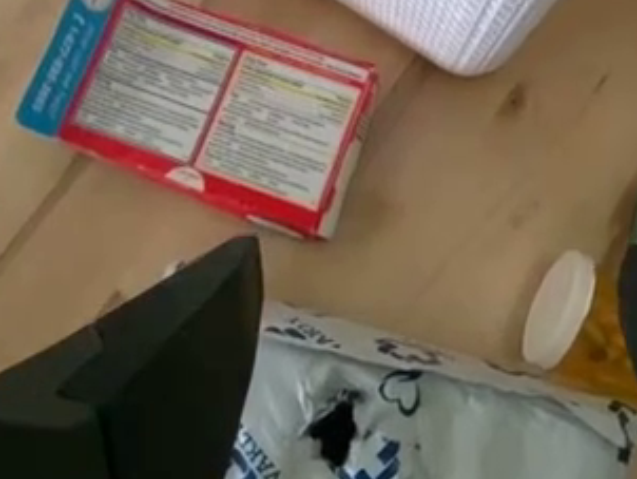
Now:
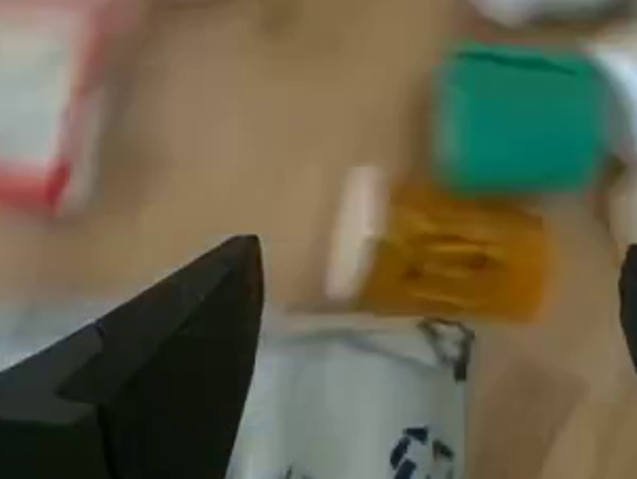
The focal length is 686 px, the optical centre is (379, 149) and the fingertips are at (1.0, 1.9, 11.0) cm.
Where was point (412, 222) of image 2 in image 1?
[601, 310]
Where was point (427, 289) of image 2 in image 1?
[611, 374]
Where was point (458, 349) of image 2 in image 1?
[633, 436]
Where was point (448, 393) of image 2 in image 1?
[614, 471]
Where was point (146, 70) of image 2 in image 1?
[394, 132]
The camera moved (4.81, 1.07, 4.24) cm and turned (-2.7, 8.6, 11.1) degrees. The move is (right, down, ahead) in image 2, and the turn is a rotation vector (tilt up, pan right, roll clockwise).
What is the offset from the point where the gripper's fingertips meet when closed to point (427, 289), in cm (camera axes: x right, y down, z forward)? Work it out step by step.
Same point in image 1: (611, 374)
Lens distortion: small
Without the rotation = (611, 374) rotated by (2.7, -8.6, -11.1) degrees = (533, 294)
Disparity in x = 533 - 427 = 106 px
Pixels from centre = 533 - 379 = 154 px
Depth = (focal length * move right - pixels from centre * move ahead) / disparity = (686 * 4.81 - 154 * 4.24) / 106 = (3299.66 - 652.96) / 106 = 2646.7 / 106 = 25.0 cm
Right of the camera = (x - centre x) * depth / focal length = (427 - 379) * 25.0 / 686 = 1.7 cm
Down from the camera = (y - centre y) * depth / focal length = (289 - 149) * 25.0 / 686 = 5.1 cm
From the fingertips = (right, down, depth) - fingertips = (1.7, 5.1, 25.0) - (1.0, 1.9, 11.0) = (0.7, 3.2, 14.0) cm
Between the fingers? no
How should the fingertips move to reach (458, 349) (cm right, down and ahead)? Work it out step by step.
Same point in image 1: (633, 436)
Lens distortion: small
Without the rotation = (633, 436) rotated by (2.7, -8.6, -11.1) degrees = (562, 346)
Disparity in x = 562 - 458 = 104 px
Pixels from centre = 562 - 379 = 183 px
Depth = (focal length * move right - pixels from centre * move ahead) / disparity = (686 * 4.81 - 183 * 4.24) / 104 = (3299.66 - 775.92) / 104 = 2523.74 / 104 = 24.3 cm
Right of the camera = (x - centre x) * depth / focal length = (458 - 379) * 24.3 / 686 = 2.8 cm
Down from the camera = (y - centre y) * depth / focal length = (349 - 149) * 24.3 / 686 = 7.1 cm
From the fingertips = (right, down, depth) - fingertips = (2.8, 7.1, 24.3) - (1.0, 1.9, 11.0) = (1.8, 5.2, 13.3) cm
Between the fingers? no
